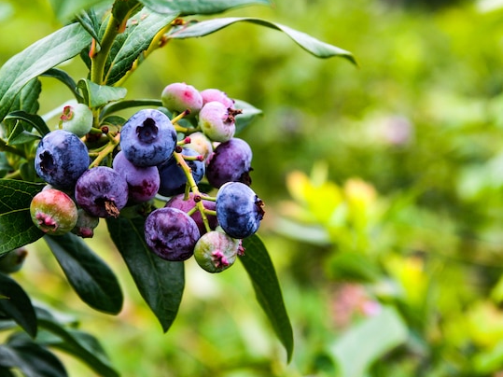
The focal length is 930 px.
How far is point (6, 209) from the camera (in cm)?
23.2
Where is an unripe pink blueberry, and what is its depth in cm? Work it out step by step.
Position in the image: (53, 212)
Endpoints: (34, 197), (73, 227)
Apparent size = sqrt((73 - 34)^2 + (227 - 197)^2) = 49 px
Real size: about 1.2 cm
Depth = focal length * real size / apparent size = 930 * 1.2 / 49 = 22.8 cm
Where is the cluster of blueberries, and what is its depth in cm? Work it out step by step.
Position in the image: (156, 174)
Endpoints: (34, 167), (249, 184)
Apparent size = sqrt((249 - 34)^2 + (184 - 167)^2) = 216 px
Real size: about 5.4 cm
Depth = focal length * real size / apparent size = 930 * 5.4 / 216 = 23.2 cm
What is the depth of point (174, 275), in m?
0.274
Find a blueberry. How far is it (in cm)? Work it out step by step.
Position in the image: (61, 159)
Endpoints: (61, 130), (62, 188)
Apparent size = sqrt((62 - 61)^2 + (188 - 130)^2) = 58 px
Real size: about 1.4 cm
Depth = focal length * real size / apparent size = 930 * 1.4 / 58 = 22.4 cm
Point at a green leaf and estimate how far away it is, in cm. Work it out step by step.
Position in the image: (291, 33)
Endpoints: (174, 27), (353, 57)
Apparent size = sqrt((353 - 174)^2 + (57 - 27)^2) = 181 px
Real size: about 5.3 cm
Depth = focal length * real size / apparent size = 930 * 5.3 / 181 = 27.2 cm
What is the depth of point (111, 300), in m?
0.299
